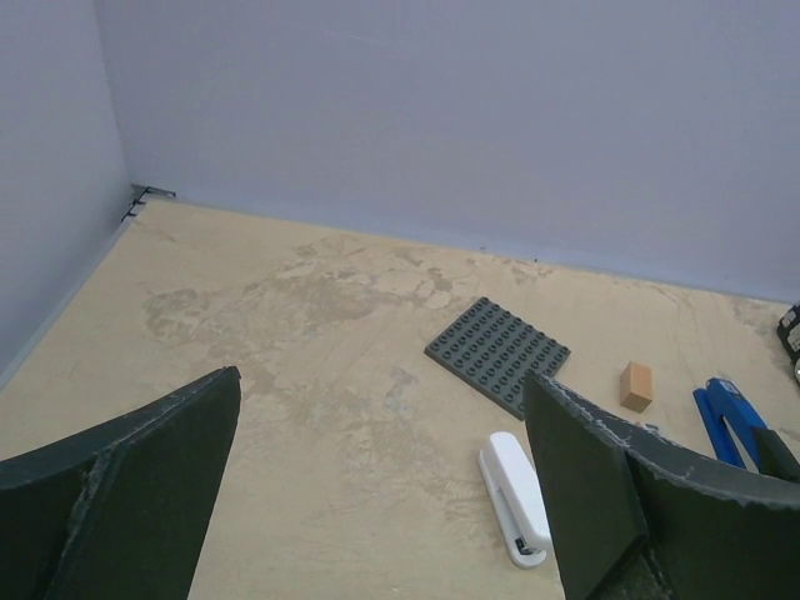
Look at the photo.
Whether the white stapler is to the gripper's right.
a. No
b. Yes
b. Yes
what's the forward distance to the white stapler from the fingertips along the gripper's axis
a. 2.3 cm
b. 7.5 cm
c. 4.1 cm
b. 7.5 cm
